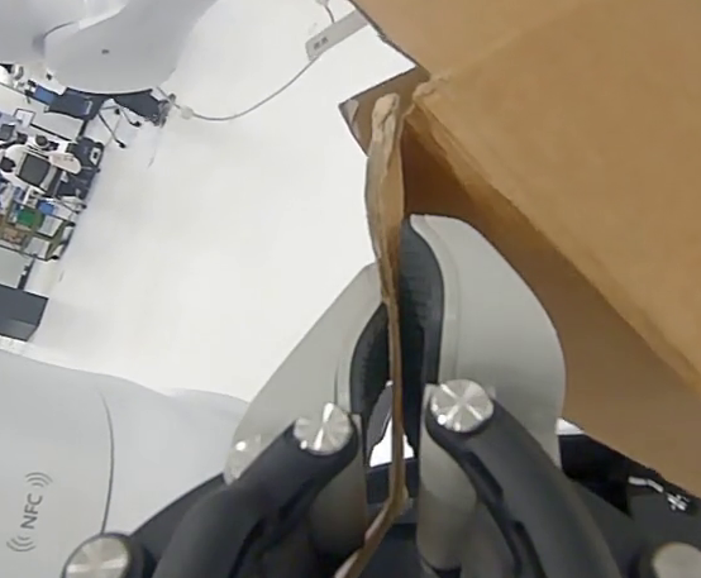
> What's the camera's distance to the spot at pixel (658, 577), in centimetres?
6.7
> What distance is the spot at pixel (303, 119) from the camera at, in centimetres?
253.5
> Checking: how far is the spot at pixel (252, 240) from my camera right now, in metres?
2.550
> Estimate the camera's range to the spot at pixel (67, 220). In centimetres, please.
521.8
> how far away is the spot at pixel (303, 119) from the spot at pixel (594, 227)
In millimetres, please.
2523
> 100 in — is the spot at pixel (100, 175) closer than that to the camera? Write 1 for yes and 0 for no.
0
